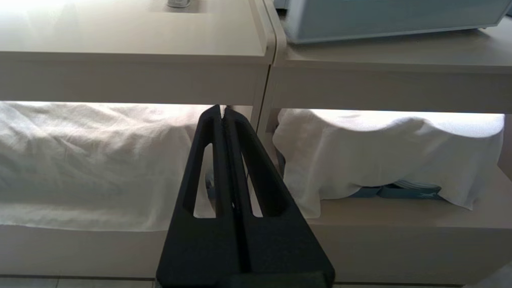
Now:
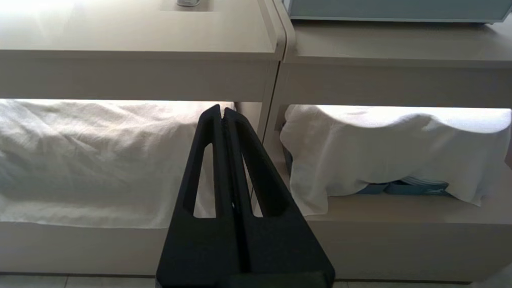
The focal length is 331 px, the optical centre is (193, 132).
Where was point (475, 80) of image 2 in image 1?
[467, 86]
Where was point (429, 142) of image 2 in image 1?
[422, 146]
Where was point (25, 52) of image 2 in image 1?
[9, 54]
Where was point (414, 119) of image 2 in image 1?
[407, 123]
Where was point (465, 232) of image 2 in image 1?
[457, 236]
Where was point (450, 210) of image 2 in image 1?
[443, 214]
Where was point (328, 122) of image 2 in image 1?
[321, 125]
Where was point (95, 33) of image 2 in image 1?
[83, 35]
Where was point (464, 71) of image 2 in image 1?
[457, 76]
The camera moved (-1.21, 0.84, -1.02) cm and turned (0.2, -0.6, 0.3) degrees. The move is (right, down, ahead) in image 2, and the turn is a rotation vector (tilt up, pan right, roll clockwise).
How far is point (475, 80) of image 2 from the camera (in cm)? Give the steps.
Match in image 1: (467, 86)
Lens distortion: small
With the camera's turn undone = (467, 86) rotated by (-0.2, 0.6, -0.3) degrees = (473, 85)
Shift in y = 85 − 80 = 5 px, too small to triangulate
Depth ≈ 53.3 cm
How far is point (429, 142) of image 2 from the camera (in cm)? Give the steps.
Match in image 1: (422, 146)
Lens distortion: small
With the camera's turn undone = (422, 146) rotated by (-0.2, 0.6, -0.3) degrees = (427, 146)
Shift in y = 146 − 142 = 4 px, too small to triangulate
Depth ≈ 78.2 cm
